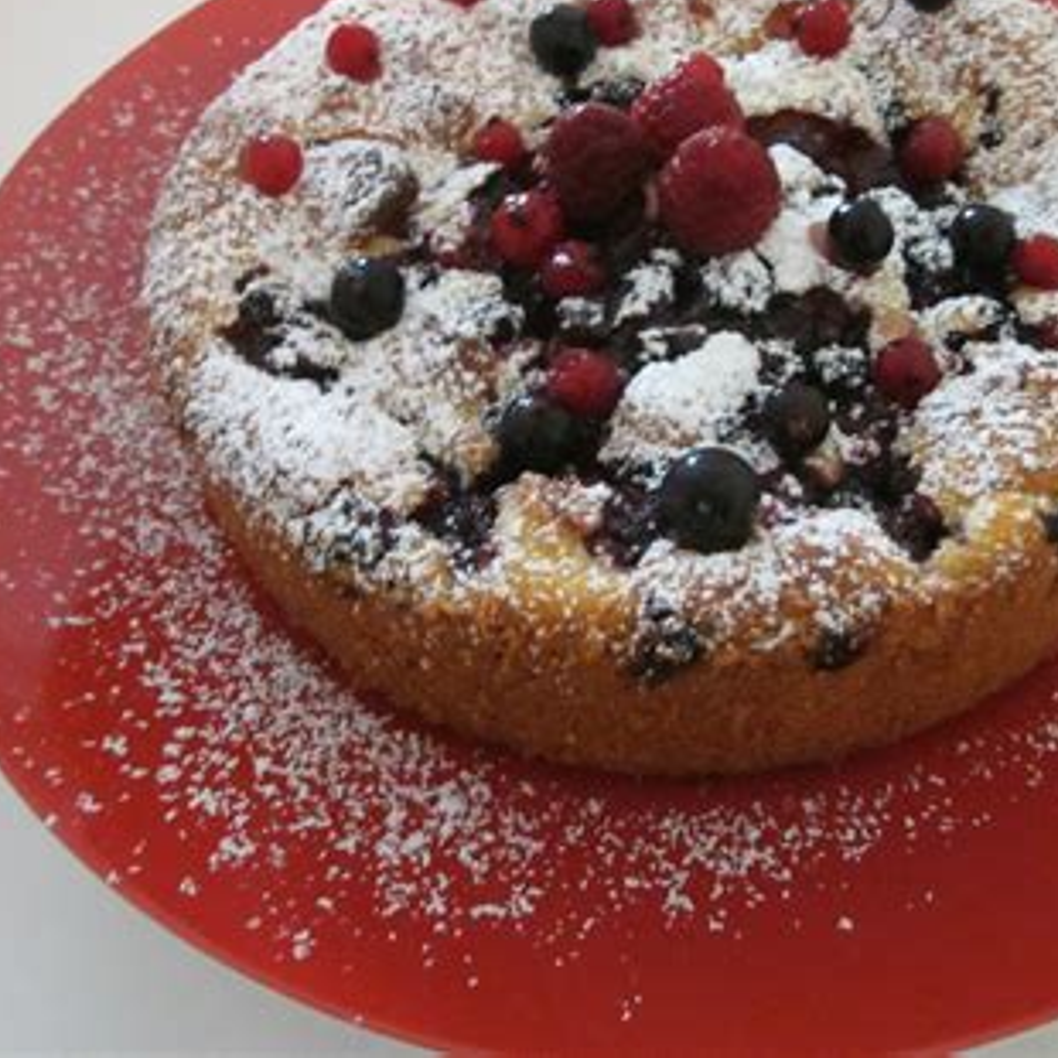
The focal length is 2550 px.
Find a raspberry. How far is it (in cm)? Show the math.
Location: (718, 192)
Edge pixels: (691, 250), (745, 134)
Apparent size = √((745 - 691)² + (250 - 134)²) = 128 px
Real size ≈ 2.3 cm
Depth = focal length × real size / apparent size = 2550 × 2.3 / 128 = 45.8 cm
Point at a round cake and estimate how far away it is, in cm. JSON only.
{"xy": [687, 332], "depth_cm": 45.2}
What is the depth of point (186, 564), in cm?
45.9
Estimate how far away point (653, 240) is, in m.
0.47
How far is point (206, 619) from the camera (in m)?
0.45
